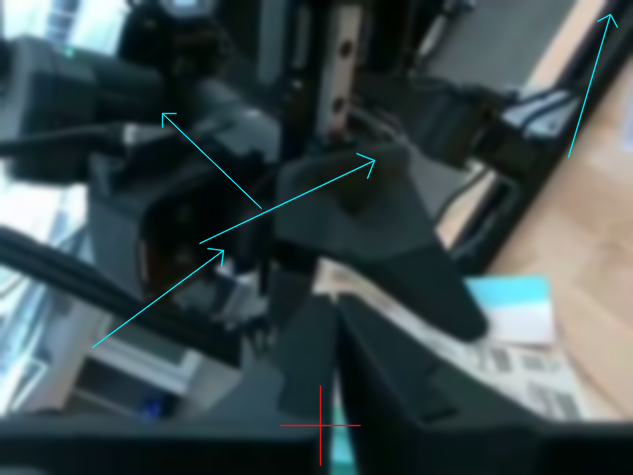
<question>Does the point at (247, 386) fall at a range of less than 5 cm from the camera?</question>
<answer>No.</answer>
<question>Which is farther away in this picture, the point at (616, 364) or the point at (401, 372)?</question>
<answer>point at (616, 364)</answer>
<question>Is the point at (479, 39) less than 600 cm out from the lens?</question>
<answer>Yes.</answer>
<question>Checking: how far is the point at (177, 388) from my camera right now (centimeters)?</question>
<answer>461.3</answer>
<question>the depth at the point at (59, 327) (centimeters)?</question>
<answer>444.1</answer>
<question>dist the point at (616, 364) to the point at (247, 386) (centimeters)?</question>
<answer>40.8</answer>
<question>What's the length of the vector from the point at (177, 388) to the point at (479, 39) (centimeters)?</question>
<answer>374.2</answer>
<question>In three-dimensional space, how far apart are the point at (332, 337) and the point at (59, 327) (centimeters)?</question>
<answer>498.2</answer>
